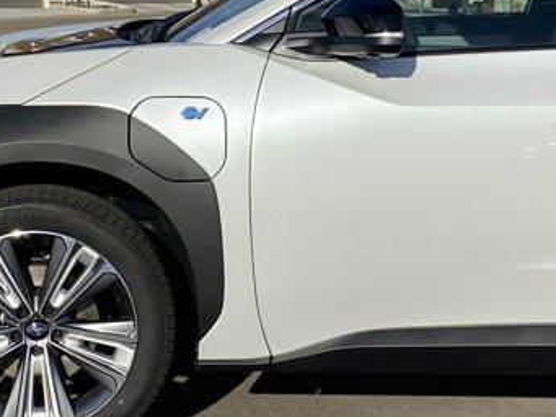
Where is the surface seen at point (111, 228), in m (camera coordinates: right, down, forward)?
(-0.50, 0.06, 4.10)

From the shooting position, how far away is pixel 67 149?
4042mm

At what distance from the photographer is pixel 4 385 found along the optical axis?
4.38 meters

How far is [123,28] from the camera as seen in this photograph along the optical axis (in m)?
5.00

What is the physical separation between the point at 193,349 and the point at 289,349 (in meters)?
0.33

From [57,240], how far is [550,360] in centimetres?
155

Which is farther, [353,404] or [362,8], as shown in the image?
[353,404]

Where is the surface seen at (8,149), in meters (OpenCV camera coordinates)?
(-0.80, -0.18, 4.03)

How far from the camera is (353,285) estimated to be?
13.5 feet

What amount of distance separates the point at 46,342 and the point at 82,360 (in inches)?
4.9

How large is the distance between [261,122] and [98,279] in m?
0.69

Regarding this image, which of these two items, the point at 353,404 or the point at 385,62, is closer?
the point at 385,62

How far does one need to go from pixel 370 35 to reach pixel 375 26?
3 cm

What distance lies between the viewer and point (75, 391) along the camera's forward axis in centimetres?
434

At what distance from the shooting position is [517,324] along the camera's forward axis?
4.18 metres

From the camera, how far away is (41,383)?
4.22 m

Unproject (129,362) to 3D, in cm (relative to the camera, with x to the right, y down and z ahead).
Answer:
(-46, 47, 418)

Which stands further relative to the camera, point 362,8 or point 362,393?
point 362,393

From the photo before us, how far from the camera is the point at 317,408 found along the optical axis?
4837mm

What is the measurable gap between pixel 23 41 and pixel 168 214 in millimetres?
1135

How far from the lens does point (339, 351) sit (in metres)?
4.19
